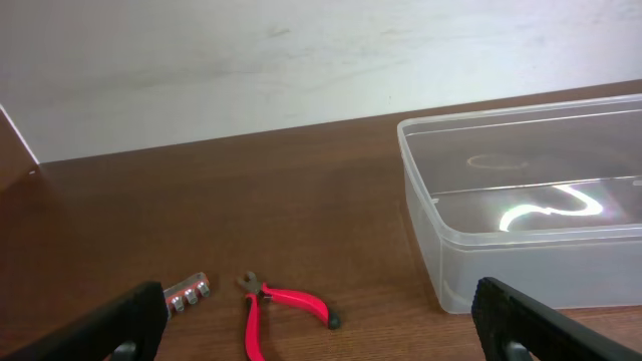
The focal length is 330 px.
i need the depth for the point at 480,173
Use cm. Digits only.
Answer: 38.7
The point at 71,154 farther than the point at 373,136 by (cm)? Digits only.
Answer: 8.8
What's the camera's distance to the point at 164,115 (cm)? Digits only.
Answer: 61.0
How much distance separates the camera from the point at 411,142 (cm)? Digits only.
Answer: 35.4
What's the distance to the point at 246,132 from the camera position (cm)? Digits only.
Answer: 63.4
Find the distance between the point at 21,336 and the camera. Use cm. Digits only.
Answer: 30.1
